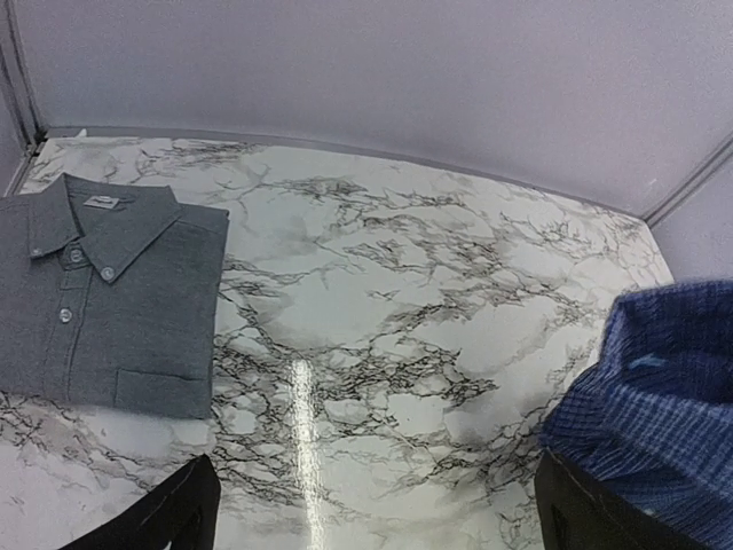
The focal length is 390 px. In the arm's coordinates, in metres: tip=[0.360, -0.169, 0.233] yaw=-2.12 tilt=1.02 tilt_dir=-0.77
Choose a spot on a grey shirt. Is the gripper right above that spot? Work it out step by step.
Grey shirt: at (110, 268)
Where the gripper would land: (286, 490)
Offset right in the picture ~ -0.176 m
Offset up in the picture ~ 0.159 m
Picture right, in the arm's axes = (cos(yaw), sin(yaw)) = (cos(-2.12), sin(-2.12)) = (-0.522, -0.853)
Picture up, in the arm's axes = (-sin(yaw), cos(yaw)) = (0.853, -0.522)
Move = offset right * picture right + offset up * picture up = -0.176 * (-0.522, -0.853) + 0.159 * (0.853, -0.522) = (0.227, 0.067) m
Goal = tip + move = (0.360, -0.169) + (0.227, 0.067) = (0.587, -0.102) m
Distance to move = sqrt(0.227**2 + 0.067**2) = 0.237 m
Lined up (within 0.02 m)? 0.237 >= 0.02, so no
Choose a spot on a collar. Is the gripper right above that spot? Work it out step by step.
Collar: at (118, 240)
Where the gripper would land: (286, 490)
Offset right in the picture ~ -0.179 m
Offset up in the picture ~ 0.189 m
Picture right, in the arm's axes = (cos(yaw), sin(yaw)) = (cos(-2.12), sin(-2.12)) = (-0.522, -0.853)
Picture up, in the arm's axes = (-sin(yaw), cos(yaw)) = (0.853, -0.522)
Move = offset right * picture right + offset up * picture up = -0.179 * (-0.522, -0.853) + 0.189 * (0.853, -0.522) = (0.255, 0.054) m
Goal = tip + move = (0.360, -0.169) + (0.255, 0.054) = (0.615, -0.115) m
Distance to move = sqrt(0.255**2 + 0.054**2) = 0.261 m
Lined up (within 0.02 m)? 0.261 >= 0.02, so no
